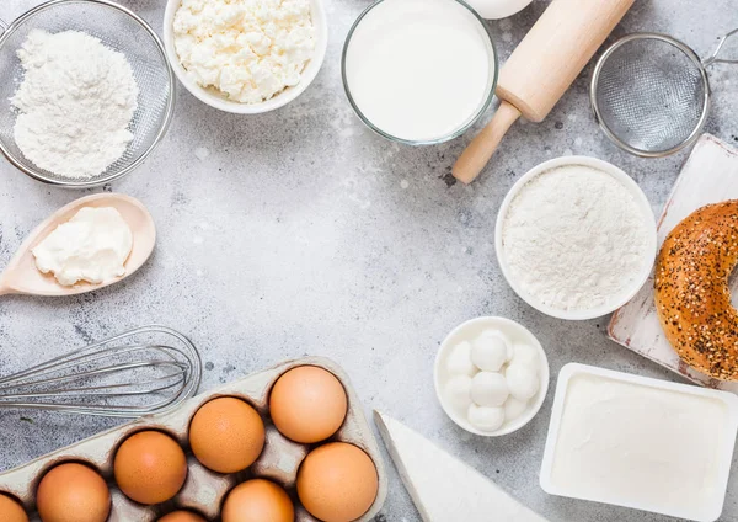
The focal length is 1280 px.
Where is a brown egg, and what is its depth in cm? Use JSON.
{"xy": [308, 404], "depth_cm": 69.4}
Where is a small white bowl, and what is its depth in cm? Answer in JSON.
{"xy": [646, 218], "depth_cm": 76.0}
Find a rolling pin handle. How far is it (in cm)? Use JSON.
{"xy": [485, 144], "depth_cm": 76.2}
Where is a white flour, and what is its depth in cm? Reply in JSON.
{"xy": [73, 104], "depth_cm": 75.0}
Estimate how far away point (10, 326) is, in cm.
79.1
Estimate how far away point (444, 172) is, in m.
0.802
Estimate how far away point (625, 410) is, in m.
0.769
